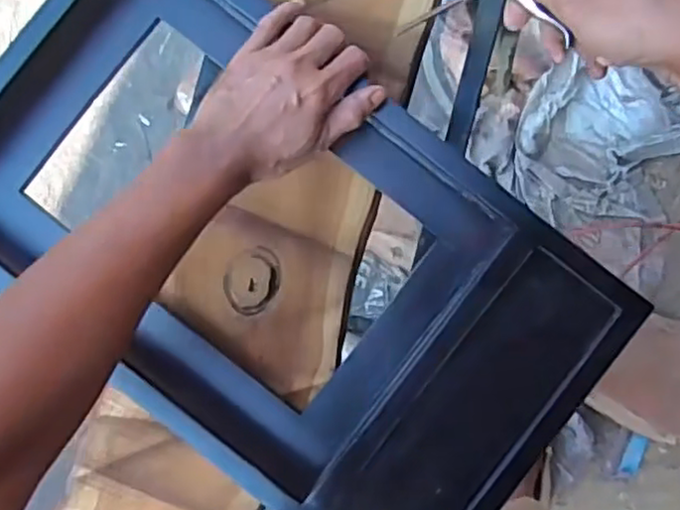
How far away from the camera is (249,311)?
23.00 inches

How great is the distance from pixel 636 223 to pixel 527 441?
2.904ft

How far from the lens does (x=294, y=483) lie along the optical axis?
1.761ft

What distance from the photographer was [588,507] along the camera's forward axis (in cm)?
131.7

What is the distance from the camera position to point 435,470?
52.5 centimetres

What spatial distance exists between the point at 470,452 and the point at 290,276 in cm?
20.4

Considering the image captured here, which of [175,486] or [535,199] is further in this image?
[535,199]

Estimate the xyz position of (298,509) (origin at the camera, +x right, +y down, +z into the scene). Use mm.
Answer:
(-31, 192, 529)

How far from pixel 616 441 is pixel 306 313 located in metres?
0.940

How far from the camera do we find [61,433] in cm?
37.6

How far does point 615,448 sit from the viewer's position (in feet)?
4.189

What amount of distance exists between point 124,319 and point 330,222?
21.7 cm

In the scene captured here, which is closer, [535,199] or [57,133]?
[57,133]

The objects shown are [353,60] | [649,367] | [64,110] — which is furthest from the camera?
[649,367]

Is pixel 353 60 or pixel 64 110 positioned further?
pixel 64 110

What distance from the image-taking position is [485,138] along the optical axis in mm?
1309

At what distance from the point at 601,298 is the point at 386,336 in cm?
17.4

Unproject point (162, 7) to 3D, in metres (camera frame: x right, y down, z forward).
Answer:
(-0.148, -0.207, 0.557)

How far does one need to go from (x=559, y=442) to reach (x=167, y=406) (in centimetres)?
97.2

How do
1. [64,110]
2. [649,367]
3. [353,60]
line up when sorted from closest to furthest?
[353,60], [64,110], [649,367]

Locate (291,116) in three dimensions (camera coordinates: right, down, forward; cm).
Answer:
(-3.4, -9.8, 47.2)

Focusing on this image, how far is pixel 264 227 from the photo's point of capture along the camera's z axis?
578 millimetres

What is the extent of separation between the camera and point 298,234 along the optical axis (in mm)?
579
